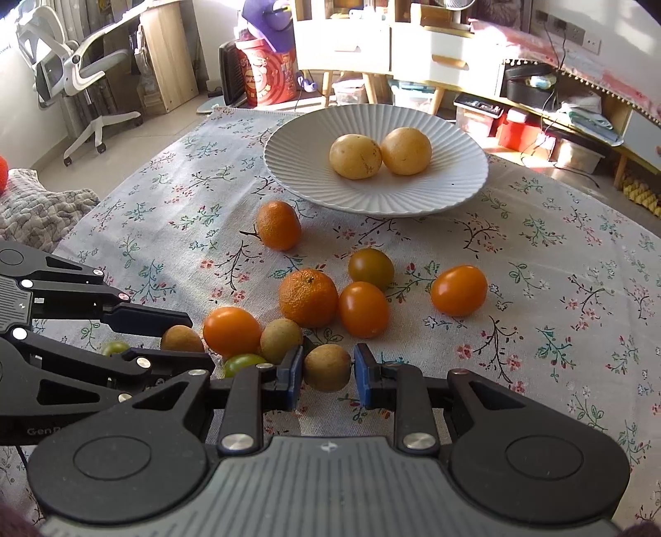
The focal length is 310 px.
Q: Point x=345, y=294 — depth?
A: approximately 18.7 centimetres
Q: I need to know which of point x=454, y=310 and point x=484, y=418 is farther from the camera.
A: point x=454, y=310
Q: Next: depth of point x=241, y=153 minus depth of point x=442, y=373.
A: approximately 16.6 centimetres
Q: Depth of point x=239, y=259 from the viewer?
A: approximately 23.3 centimetres
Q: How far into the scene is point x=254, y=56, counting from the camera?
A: approximately 104.4 centimetres
